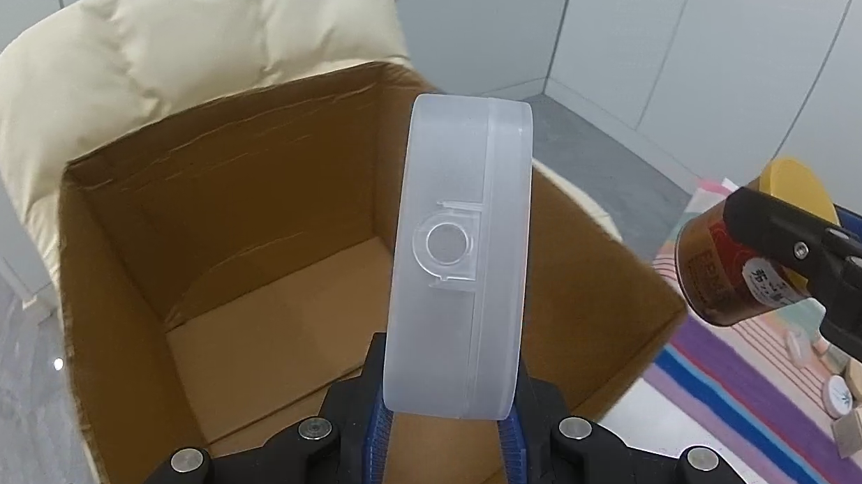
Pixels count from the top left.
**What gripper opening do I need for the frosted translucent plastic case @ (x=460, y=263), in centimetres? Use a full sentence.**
Width-wise, the frosted translucent plastic case @ (x=460, y=263) comes in at 2.8 cm.

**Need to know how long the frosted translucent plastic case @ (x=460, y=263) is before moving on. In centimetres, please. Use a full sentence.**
The overall length of the frosted translucent plastic case @ (x=460, y=263) works out to 7.2 cm.

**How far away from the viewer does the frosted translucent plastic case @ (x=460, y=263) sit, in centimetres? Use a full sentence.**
From the viewpoint of this photo, the frosted translucent plastic case @ (x=460, y=263) is 8.9 cm away.

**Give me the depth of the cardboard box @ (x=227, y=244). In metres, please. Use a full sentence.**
The distance from the camera to the cardboard box @ (x=227, y=244) is 0.370 m.

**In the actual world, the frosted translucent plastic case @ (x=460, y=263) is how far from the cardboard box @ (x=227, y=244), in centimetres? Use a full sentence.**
A straight line from the frosted translucent plastic case @ (x=460, y=263) to the cardboard box @ (x=227, y=244) would be 34.7 cm long.

